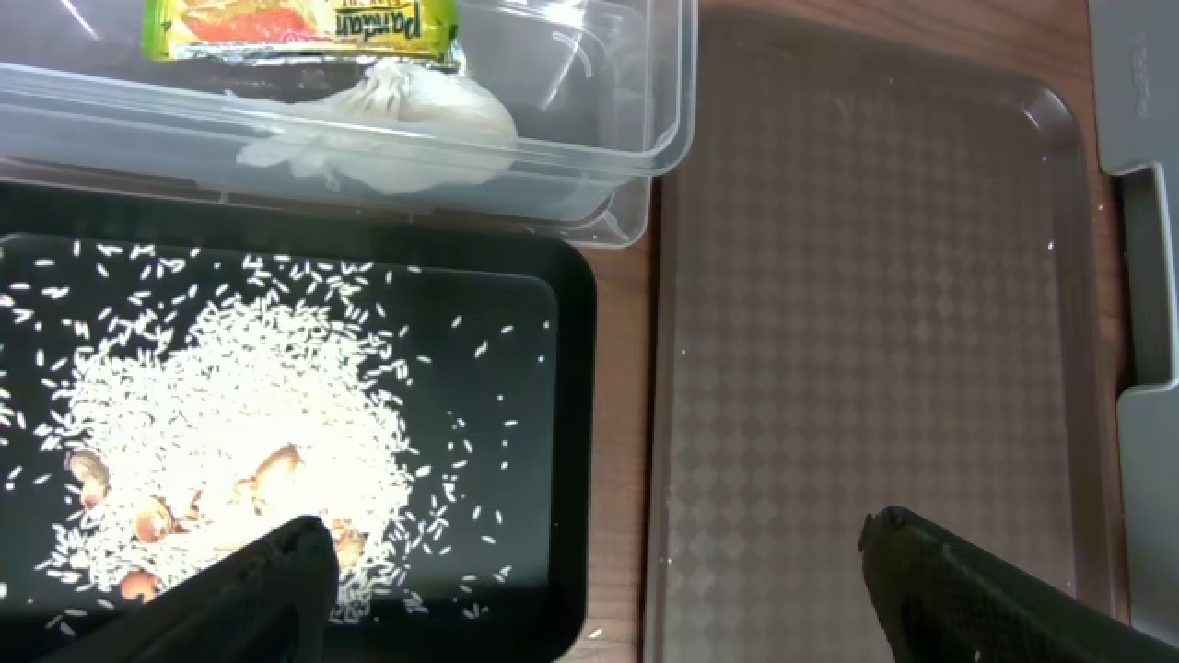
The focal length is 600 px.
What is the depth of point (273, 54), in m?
0.27
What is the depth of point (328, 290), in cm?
28.3
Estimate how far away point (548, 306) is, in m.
0.31
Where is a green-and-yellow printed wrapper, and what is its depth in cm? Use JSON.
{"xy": [194, 28], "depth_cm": 26.4}
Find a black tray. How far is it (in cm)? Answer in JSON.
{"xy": [492, 279], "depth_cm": 30.4}
